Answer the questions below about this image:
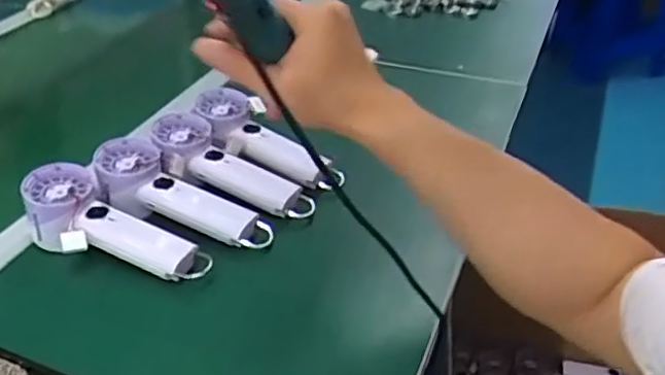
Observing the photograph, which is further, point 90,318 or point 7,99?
point 7,99

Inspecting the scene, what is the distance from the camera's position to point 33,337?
570mm

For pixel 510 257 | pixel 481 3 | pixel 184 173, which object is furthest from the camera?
pixel 481 3

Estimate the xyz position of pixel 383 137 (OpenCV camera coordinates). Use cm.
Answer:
(3.7, -3.7, 47.7)

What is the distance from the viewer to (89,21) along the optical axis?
1326 millimetres

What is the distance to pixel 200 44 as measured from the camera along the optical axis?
46.9cm

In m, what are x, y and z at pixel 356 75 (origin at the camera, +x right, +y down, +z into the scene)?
(0.017, -0.079, 0.460)

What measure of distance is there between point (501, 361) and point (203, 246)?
0.964 meters

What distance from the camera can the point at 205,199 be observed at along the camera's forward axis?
63.3 centimetres

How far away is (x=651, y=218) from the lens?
1.172 m

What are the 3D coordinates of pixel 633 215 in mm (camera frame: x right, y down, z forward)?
(551, 52, 1188)

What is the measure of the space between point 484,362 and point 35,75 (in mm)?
1090

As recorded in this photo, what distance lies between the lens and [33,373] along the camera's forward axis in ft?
1.602

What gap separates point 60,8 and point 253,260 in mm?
864

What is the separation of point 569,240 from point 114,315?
39.4 centimetres

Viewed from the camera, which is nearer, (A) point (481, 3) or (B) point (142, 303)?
(B) point (142, 303)

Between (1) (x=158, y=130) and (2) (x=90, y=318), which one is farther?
(1) (x=158, y=130)

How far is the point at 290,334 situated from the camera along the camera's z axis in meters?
0.580

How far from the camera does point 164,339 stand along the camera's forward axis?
0.582 m

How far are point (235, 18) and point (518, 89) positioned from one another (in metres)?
0.585

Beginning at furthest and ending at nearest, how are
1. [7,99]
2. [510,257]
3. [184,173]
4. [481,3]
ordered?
[7,99] > [481,3] > [184,173] > [510,257]

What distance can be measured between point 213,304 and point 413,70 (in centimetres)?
50.9

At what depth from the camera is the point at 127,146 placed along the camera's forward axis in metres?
0.675
